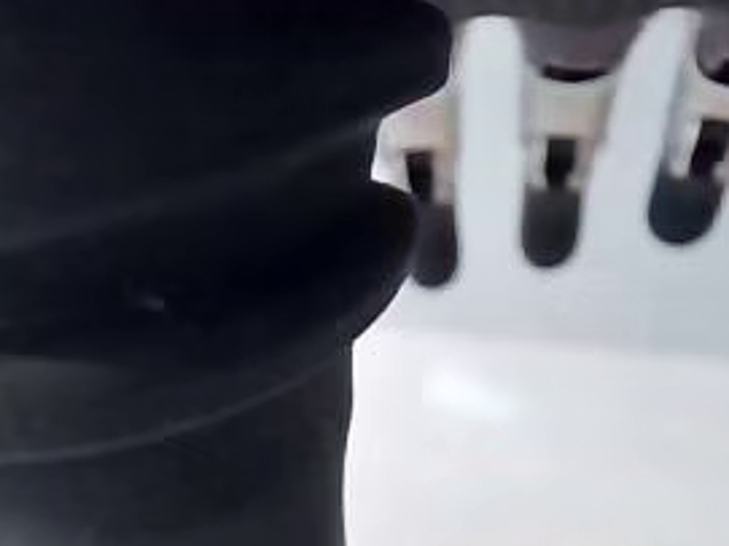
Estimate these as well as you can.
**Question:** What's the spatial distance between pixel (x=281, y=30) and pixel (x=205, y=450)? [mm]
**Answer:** 35 mm

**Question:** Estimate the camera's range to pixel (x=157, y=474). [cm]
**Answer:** 7.0 cm

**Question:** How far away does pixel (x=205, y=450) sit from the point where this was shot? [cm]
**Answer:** 7.1 cm

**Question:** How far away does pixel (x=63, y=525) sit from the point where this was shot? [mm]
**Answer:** 70 mm

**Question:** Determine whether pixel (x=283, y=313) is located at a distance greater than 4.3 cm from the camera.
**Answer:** yep

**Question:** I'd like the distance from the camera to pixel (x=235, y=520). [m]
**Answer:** 0.075 m

